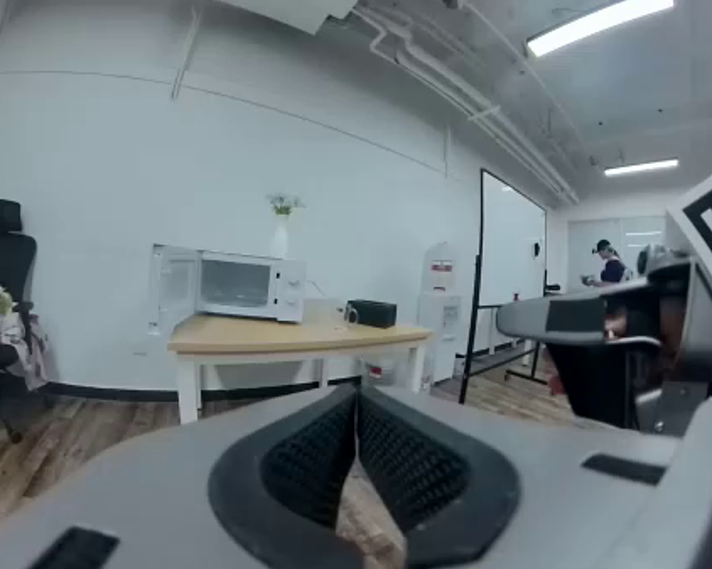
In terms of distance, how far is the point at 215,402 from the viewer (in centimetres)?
157.3

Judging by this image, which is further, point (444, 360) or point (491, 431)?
point (444, 360)

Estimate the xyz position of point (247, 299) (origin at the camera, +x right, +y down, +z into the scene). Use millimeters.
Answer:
(-512, 77, 1151)

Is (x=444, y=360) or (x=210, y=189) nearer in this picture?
(x=210, y=189)

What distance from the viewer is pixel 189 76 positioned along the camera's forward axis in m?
1.272

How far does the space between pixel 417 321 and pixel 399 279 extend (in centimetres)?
49.5

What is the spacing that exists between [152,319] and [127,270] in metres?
1.092

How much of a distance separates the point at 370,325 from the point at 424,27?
2.603m

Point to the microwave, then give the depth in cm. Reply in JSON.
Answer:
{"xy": [238, 284], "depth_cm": 121.7}

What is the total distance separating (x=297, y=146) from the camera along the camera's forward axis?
69.57 inches

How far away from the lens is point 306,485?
0.251 ft

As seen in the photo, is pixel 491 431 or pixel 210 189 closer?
pixel 491 431

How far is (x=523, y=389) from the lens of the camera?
87.59 inches

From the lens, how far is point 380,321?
1.125 m

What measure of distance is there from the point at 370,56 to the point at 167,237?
2535 millimetres

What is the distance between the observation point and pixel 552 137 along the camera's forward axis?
319.0cm

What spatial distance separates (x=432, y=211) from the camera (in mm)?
2583

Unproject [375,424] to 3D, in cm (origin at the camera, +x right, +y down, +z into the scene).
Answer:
(0.8, 5.6, 9.6)
